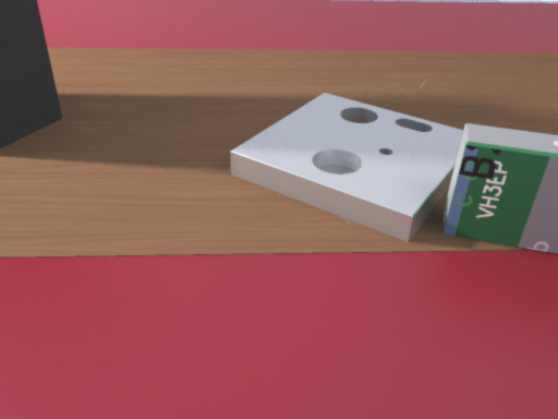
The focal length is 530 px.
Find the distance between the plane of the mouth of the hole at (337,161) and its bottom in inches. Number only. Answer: 0.3
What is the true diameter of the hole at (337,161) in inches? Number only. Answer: 0.9
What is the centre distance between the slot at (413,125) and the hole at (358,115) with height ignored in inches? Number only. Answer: 1.2
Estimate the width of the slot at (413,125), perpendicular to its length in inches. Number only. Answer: 0.4
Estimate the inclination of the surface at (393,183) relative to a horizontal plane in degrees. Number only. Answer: 0
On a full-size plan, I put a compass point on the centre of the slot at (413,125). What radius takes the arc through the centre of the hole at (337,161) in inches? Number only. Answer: 2.4
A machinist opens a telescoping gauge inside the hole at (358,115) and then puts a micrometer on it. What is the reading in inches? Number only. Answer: 0.8
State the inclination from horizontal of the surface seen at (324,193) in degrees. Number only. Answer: 90
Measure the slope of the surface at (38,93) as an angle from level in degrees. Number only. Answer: 90
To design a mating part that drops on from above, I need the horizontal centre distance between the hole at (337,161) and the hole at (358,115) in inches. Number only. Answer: 2.2
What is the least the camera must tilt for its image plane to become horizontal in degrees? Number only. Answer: 56
